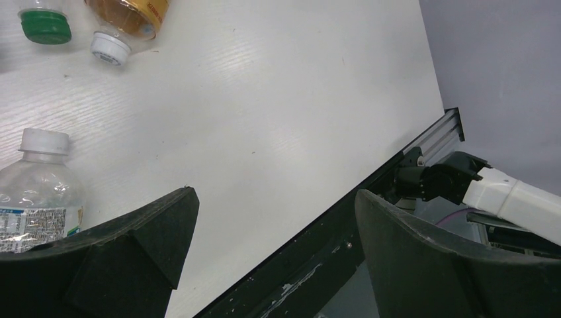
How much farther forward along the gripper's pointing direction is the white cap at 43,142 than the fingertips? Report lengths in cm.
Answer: Ignoring sideways offset, the white cap at 43,142 is ahead of the fingertips along the gripper's pointing direction by 7.5 cm.
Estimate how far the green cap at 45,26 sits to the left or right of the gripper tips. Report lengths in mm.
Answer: Seen from the wrist camera, the green cap at 45,26 is offset from the fingertips by 194 mm left.
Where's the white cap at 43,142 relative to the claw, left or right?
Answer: To center on the white cap at 43,142, the arm must translate left.
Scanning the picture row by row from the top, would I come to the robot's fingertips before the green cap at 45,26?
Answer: No.
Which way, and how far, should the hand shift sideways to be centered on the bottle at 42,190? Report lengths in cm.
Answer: Measured sideways from the fingers, the position of the bottle at 42,190 is 18.6 cm left.
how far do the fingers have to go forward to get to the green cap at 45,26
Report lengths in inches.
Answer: The remaining forward travel before the fingers are even with the green cap at 45,26 is 6.0 in.
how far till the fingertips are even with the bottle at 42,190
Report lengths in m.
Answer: For the fingertips to be even with the bottle at 42,190, the arm must advance 0.039 m.
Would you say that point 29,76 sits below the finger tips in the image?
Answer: No.
